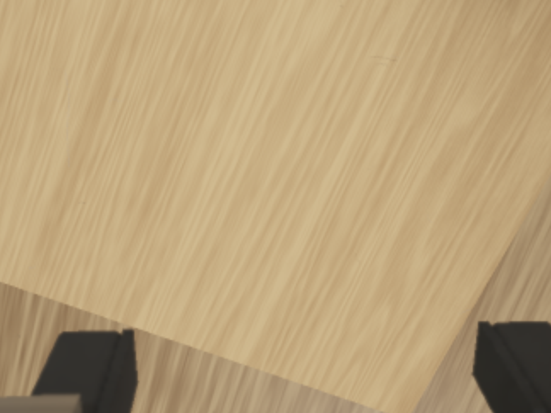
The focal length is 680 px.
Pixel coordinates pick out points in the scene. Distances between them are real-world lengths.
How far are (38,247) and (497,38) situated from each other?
18.1 centimetres

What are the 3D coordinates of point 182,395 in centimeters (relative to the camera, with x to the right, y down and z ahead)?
(-3.8, 7.7, 27.9)

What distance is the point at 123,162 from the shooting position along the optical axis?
24.4 centimetres

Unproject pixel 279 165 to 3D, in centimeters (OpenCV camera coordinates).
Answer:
(0.2, -1.5, 24.7)

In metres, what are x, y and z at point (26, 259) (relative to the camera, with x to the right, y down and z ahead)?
(-0.093, 0.020, 0.255)

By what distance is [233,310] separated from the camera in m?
0.27

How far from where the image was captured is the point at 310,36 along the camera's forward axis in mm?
232

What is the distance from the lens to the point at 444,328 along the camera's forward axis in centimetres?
27.5

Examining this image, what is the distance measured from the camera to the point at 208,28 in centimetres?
22.9

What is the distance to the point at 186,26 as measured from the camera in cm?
22.8

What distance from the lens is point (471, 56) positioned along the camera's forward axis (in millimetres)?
237

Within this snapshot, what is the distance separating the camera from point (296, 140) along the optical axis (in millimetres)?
244

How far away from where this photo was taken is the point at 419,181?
0.25m

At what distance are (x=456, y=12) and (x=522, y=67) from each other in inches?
1.24
